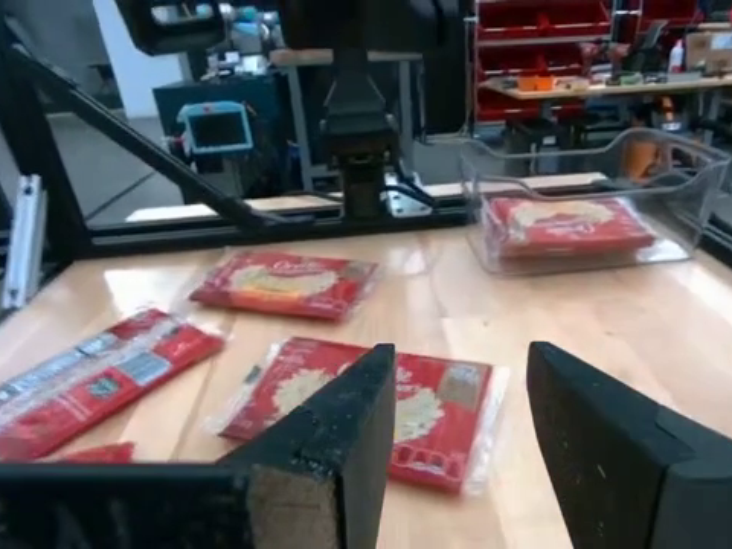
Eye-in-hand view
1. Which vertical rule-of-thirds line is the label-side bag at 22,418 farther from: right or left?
Right
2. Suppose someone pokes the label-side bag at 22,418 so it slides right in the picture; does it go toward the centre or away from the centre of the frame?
Toward the centre
